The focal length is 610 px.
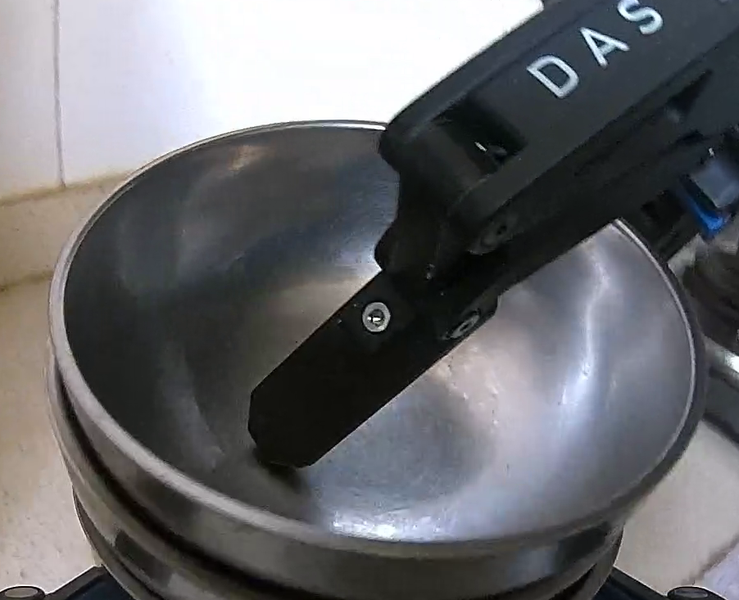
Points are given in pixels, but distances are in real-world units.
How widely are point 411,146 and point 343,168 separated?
6.2 centimetres

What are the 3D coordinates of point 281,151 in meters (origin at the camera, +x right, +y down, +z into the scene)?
(-0.020, -0.034, 0.137)

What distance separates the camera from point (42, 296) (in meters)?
0.284

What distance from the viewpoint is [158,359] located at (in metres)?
0.123

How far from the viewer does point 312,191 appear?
0.465ft

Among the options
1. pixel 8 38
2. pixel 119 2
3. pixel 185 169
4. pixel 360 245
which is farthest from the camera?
pixel 119 2

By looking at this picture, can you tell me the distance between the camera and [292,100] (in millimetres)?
373

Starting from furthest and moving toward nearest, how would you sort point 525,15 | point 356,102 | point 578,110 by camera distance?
point 525,15 → point 356,102 → point 578,110

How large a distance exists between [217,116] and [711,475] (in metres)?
0.319

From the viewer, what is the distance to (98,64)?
0.933ft

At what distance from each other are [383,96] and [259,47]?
10.6cm

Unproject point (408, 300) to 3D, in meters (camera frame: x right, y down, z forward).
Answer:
(0.006, 0.000, 0.102)

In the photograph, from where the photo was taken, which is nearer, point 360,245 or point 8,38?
point 360,245

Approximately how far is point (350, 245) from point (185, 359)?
4.8cm

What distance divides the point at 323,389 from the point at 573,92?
2.71 inches

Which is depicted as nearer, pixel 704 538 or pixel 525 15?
pixel 704 538

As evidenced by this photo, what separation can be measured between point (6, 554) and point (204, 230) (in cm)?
11.7

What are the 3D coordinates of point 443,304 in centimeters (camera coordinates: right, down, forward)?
(1.2, 0.1, 10.1)

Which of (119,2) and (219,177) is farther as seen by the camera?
(119,2)

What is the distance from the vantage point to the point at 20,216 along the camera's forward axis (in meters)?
0.278

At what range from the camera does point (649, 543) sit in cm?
18.3

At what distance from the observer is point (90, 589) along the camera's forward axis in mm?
89

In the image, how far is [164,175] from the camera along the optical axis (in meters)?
0.124
